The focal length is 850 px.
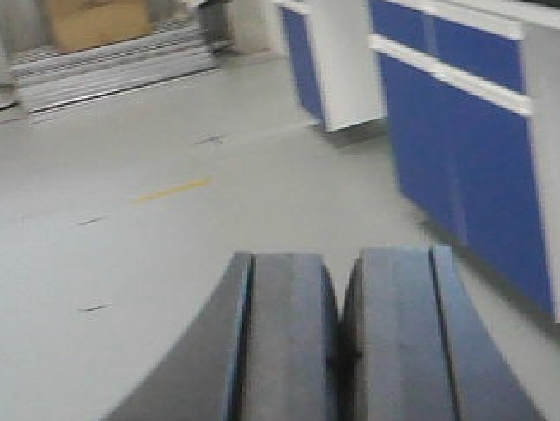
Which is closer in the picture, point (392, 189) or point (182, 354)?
point (182, 354)

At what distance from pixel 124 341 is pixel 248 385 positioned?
203.5cm

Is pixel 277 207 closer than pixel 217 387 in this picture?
No

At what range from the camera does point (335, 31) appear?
277.7 centimetres

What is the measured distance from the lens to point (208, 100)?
390.6cm

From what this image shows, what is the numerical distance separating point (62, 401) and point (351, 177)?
1179 millimetres

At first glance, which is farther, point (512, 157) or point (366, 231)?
point (366, 231)

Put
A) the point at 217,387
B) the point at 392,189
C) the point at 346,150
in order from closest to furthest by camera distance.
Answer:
the point at 217,387 < the point at 392,189 < the point at 346,150

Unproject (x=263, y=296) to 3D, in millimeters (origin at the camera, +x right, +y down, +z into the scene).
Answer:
(-2, 11, 109)

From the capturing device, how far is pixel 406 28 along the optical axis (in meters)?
1.912

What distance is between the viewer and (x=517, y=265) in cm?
176.0

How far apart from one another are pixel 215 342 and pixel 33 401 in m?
1.937

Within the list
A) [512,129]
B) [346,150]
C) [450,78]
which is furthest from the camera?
[346,150]

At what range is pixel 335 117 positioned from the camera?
289.4cm

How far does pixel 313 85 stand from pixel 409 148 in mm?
850

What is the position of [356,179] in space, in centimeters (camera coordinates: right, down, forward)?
(24.3, -9.7, 270.4)

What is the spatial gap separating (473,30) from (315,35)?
4.065ft

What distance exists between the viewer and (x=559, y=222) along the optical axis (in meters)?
1.565

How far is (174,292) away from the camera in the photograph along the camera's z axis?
2.251 m

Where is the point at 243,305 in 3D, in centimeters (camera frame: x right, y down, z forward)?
(-0.4, 1.1, 10.7)

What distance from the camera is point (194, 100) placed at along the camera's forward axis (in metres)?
3.944

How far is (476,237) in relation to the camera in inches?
75.96
